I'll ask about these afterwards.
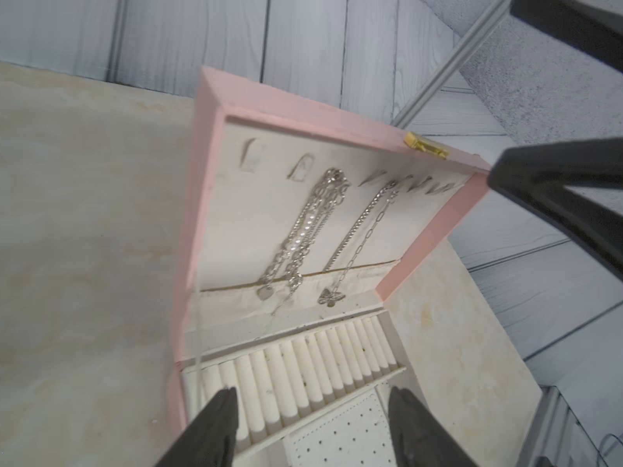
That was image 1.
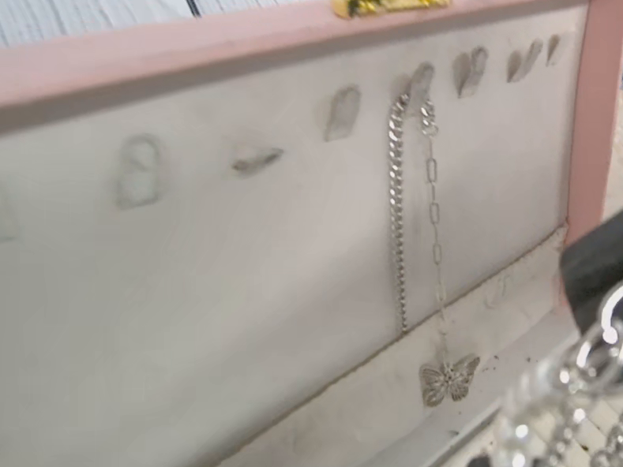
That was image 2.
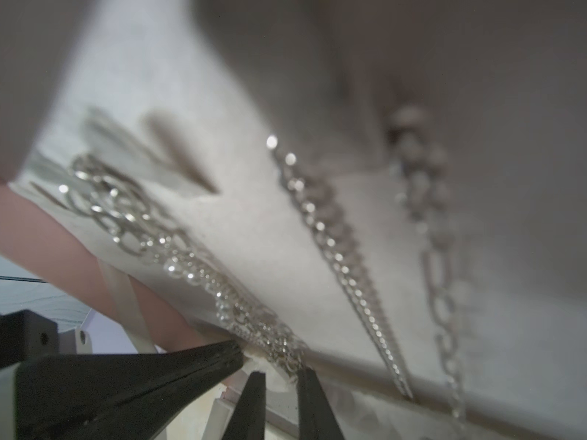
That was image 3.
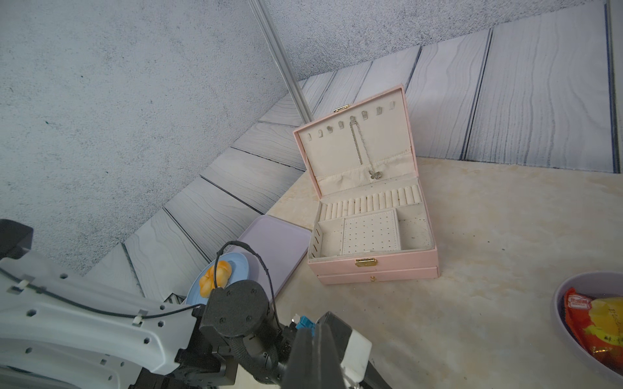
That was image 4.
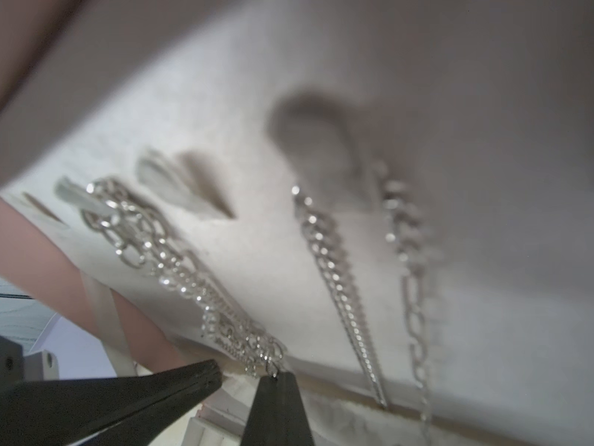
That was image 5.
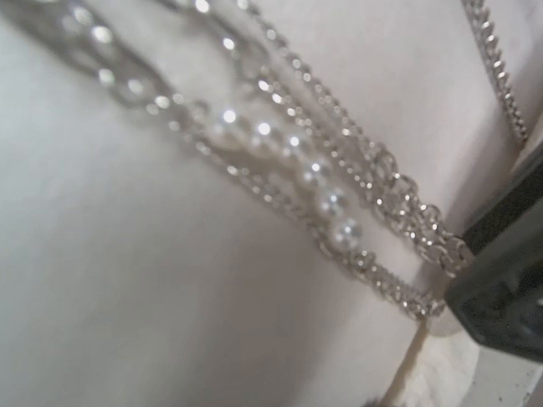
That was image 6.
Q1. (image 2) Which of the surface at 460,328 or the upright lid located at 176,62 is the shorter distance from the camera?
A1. The upright lid located at 176,62, by the look of it.

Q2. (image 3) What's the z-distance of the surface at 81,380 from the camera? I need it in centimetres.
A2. Looks like 7.4 cm.

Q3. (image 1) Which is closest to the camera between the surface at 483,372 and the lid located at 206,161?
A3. The lid located at 206,161 is closer to the camera.

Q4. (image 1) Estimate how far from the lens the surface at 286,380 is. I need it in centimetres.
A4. About 22.0 cm.

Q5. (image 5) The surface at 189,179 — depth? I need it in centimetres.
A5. Its depth is about 5.1 cm.

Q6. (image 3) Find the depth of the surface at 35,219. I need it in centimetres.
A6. Its depth is about 8.2 cm.

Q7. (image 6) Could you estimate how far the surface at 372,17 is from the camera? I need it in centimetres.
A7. Roughly 6.1 cm from the viewpoint.

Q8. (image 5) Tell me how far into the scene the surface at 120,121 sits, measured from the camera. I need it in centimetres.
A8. The depth is 4.6 cm.

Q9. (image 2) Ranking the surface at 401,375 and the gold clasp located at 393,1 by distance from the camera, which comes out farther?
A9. The surface at 401,375 lies farther out.

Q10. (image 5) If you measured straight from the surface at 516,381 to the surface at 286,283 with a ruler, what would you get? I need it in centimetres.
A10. About 6.1 cm.

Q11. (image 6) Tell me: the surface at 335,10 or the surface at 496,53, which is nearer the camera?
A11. Pretty sure it's the surface at 335,10.

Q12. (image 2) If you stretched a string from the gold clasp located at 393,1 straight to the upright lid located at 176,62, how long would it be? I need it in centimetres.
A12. 5.1 cm

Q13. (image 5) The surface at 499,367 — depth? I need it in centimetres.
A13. Maybe 6.4 cm.

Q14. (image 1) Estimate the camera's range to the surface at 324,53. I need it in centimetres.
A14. It's 48.5 cm away.

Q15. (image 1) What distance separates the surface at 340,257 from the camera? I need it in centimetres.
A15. 21.2 cm or so.

